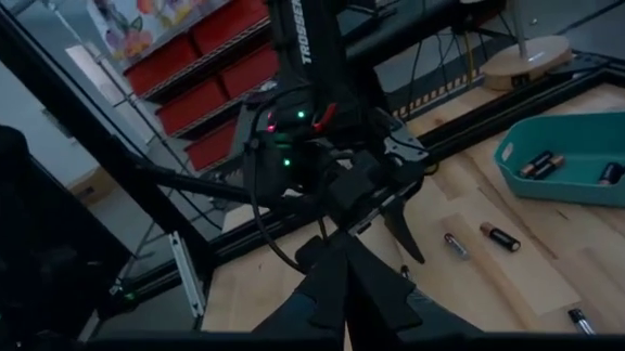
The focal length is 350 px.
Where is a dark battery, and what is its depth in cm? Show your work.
Location: (492, 232)
Edge pixels: (480, 225), (518, 248)
Span in the image = sqrt((518 - 480)^2 + (248 - 225)^2) = 44 px
Actual span: about 4.9 cm
Distance = focal length * actual span / span in the image = 350 * 4.9 / 44 = 39.0 cm
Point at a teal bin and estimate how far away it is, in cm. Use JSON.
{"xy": [596, 139], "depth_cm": 42.2}
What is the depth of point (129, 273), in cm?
284.7
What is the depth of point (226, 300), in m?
0.584
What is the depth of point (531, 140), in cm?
46.7
